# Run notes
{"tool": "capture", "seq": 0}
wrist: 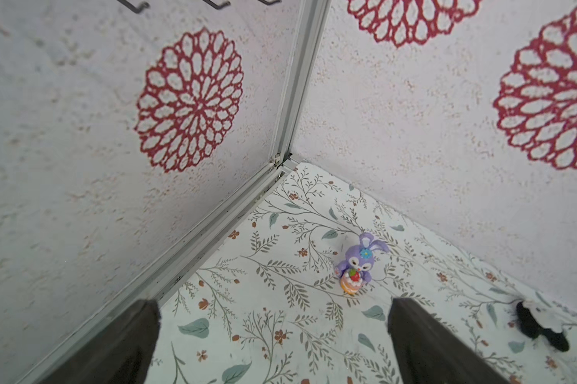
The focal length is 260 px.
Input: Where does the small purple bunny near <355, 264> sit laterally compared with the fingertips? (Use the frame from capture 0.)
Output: Right 9.5 centimetres
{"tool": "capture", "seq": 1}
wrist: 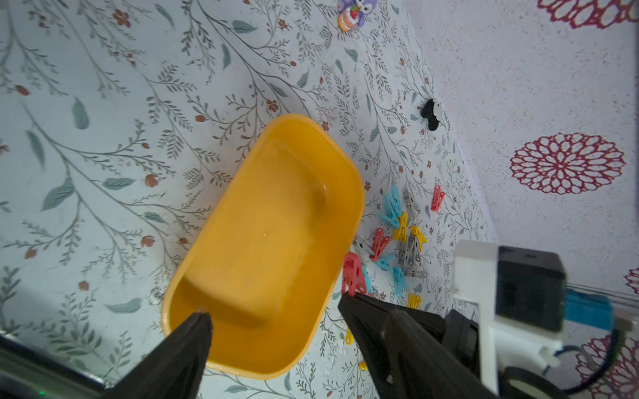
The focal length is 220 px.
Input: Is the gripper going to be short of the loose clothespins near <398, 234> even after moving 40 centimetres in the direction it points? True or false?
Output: False
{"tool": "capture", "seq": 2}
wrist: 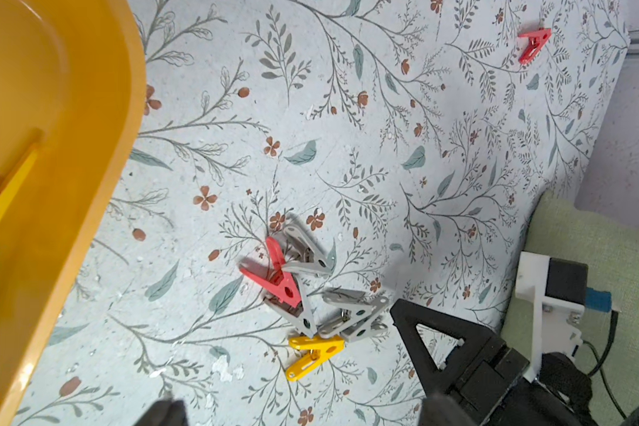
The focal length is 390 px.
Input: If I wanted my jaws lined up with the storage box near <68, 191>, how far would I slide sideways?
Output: Left 9.6 centimetres
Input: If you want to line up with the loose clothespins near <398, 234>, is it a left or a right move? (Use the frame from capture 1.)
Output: Right
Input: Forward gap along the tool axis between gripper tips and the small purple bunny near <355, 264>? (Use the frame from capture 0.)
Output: About 17.7 centimetres
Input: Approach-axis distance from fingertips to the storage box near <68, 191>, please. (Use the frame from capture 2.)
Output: About 7.8 centimetres
